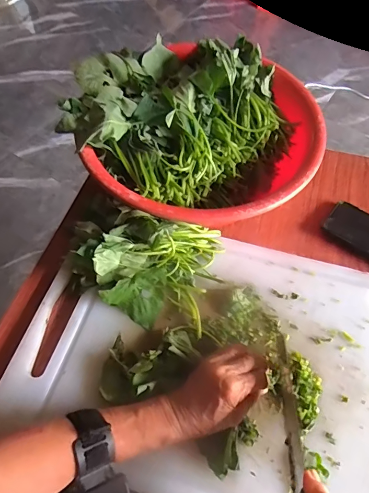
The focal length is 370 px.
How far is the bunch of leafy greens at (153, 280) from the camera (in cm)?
48.9
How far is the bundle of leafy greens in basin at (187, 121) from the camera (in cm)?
56.5
